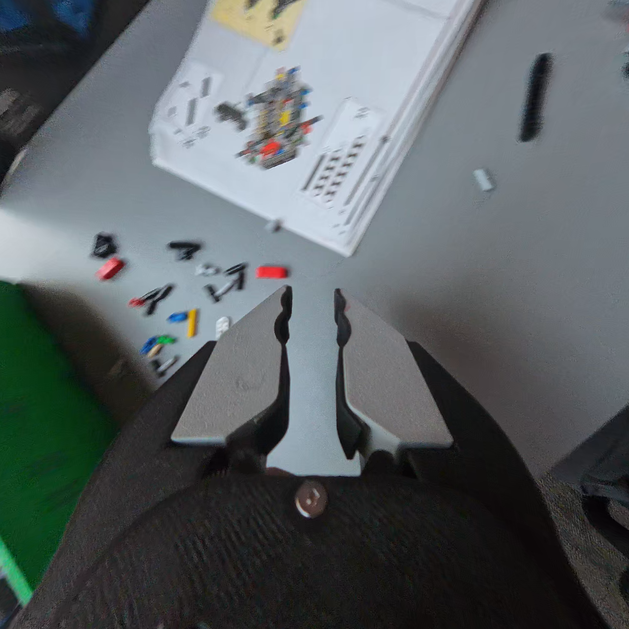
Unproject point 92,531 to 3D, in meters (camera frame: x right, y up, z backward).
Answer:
(-0.041, -0.040, -0.049)

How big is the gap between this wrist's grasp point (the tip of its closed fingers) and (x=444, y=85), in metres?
0.19

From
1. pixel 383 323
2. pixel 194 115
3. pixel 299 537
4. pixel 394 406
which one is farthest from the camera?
pixel 194 115

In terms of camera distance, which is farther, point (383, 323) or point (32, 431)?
point (32, 431)

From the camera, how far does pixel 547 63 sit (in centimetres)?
17.9

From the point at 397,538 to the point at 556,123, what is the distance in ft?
0.88

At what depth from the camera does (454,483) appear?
5.6cm

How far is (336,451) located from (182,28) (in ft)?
1.24

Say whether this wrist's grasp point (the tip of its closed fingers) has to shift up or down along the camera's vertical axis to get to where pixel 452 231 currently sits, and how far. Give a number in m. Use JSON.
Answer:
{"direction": "up", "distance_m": 0.046}

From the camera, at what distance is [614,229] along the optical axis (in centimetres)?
17.8

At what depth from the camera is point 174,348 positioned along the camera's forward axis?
22.7 cm

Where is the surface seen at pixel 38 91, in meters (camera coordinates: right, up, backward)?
(-0.239, 0.193, -0.228)

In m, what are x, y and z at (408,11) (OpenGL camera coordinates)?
(0.066, 0.213, -0.186)

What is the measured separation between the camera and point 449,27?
0.591 feet

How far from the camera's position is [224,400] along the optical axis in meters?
0.07

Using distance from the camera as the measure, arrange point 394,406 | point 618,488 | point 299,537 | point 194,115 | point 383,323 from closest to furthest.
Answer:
point 299,537 < point 394,406 < point 383,323 < point 194,115 < point 618,488

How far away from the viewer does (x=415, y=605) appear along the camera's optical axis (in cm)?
3.8

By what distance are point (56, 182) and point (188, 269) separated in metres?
0.16

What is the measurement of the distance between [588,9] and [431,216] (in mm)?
171

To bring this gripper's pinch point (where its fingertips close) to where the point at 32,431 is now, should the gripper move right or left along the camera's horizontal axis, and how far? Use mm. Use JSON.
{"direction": "left", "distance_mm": 186}

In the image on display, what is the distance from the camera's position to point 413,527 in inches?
1.81

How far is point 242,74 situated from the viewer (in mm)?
216

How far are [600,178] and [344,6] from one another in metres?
0.22

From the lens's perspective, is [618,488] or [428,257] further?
[618,488]

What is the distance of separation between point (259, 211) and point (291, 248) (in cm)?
4.1

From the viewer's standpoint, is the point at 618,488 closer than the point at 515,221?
No

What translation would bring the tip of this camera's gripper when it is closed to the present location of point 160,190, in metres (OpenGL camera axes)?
(-0.133, 0.093, -0.077)
